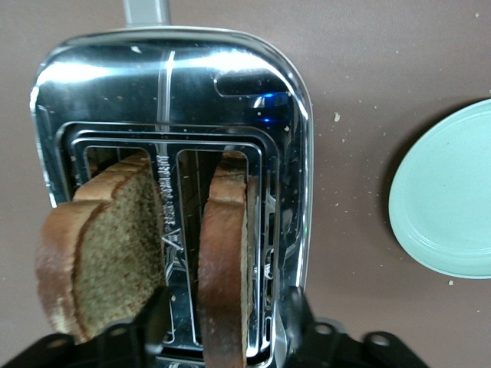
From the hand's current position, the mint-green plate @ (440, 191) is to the right.
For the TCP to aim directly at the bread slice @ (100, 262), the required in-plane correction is 6.4 cm to the left and 2.6 cm up.
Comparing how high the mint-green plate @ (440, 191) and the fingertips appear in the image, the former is higher.
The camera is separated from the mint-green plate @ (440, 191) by 31.4 cm.
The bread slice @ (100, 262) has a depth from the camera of 14.8 cm.
